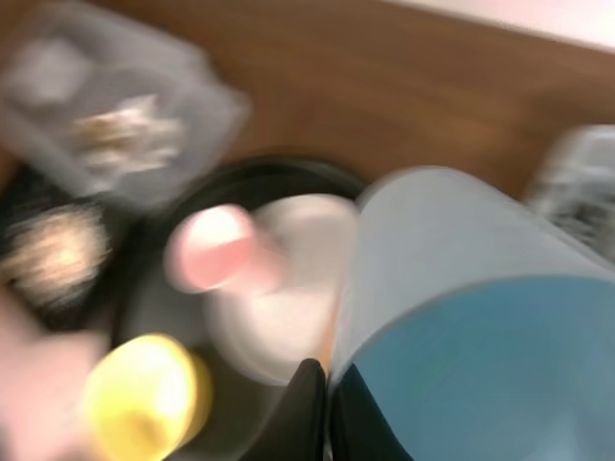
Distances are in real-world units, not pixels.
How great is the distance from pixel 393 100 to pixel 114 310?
0.417 meters

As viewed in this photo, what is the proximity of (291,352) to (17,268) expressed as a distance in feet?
1.421

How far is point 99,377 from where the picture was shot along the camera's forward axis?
17.20 inches

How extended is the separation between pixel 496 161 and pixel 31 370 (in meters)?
0.605

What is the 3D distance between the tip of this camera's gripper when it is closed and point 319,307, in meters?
0.334

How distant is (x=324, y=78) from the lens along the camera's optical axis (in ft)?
1.702

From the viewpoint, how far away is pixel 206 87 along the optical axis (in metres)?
0.575

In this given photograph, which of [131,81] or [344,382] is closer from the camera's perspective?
[344,382]

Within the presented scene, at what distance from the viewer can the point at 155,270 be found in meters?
0.517

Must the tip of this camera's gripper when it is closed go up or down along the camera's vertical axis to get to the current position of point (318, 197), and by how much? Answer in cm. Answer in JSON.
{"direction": "up", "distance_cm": 7.0}

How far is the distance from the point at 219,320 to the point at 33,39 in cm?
49.8

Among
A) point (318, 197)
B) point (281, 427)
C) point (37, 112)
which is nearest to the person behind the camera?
point (281, 427)

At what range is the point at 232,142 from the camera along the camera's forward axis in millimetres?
541

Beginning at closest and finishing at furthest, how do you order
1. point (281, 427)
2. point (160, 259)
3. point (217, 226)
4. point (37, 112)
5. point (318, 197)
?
point (281, 427)
point (217, 226)
point (318, 197)
point (160, 259)
point (37, 112)

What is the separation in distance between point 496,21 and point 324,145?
235mm

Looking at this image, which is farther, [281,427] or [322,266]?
[322,266]

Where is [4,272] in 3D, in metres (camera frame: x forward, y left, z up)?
(0.606, 0.428, -0.059)

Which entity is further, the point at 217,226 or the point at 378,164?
the point at 378,164

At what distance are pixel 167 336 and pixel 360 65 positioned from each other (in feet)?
1.292

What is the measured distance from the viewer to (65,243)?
573 millimetres

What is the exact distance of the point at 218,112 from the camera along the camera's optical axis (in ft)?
1.809

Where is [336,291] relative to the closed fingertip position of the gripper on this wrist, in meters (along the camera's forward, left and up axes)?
(0.330, -0.026, -0.028)

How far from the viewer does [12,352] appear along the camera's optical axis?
1.834ft

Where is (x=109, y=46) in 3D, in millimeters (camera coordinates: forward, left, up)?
(675, 315, 294)

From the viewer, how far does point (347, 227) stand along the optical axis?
438 mm

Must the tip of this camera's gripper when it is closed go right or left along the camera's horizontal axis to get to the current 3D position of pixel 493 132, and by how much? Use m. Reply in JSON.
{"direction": "right", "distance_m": 0.189}

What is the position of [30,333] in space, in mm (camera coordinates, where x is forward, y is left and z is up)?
(558, 362, -135)
